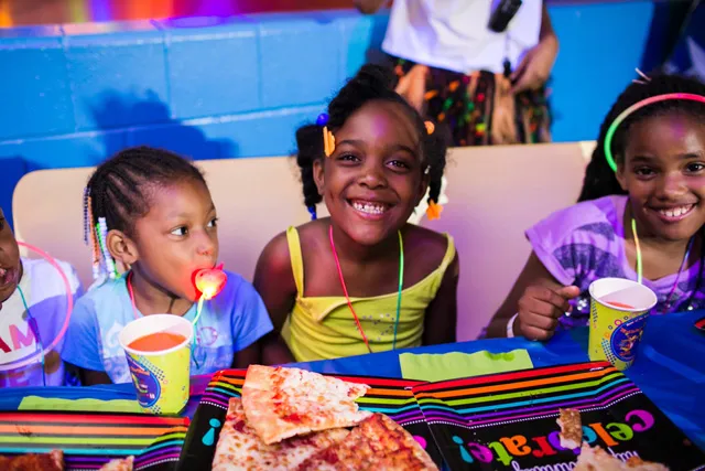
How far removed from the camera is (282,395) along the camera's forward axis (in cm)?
96

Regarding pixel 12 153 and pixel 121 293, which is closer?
pixel 121 293

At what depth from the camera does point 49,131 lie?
215 centimetres

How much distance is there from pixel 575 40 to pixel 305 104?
156cm

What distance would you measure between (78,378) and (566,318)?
1220mm

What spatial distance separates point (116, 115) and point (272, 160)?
2.68ft

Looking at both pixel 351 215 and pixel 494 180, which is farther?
pixel 494 180

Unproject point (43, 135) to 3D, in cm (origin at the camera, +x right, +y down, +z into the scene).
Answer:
(-112, -36, 214)

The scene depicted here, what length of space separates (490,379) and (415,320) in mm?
681

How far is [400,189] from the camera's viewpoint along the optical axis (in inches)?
55.0

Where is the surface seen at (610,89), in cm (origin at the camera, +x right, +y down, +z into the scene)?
(147, -83, 336)

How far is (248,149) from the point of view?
102 inches

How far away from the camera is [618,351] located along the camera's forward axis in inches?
43.8

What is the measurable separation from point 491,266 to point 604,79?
6.35 ft

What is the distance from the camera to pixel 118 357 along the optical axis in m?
1.32

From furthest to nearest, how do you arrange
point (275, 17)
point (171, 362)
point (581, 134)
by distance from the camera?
1. point (581, 134)
2. point (275, 17)
3. point (171, 362)

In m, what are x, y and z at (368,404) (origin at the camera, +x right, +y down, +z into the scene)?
(0.03, 0.27, 0.95)

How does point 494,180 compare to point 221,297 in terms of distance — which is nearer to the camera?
point 221,297

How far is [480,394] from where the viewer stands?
3.24 feet

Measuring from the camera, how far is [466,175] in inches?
76.0

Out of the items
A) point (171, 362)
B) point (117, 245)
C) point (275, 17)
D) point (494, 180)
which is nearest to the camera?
point (171, 362)

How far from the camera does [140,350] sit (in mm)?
991

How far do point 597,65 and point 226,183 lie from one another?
2.45 m
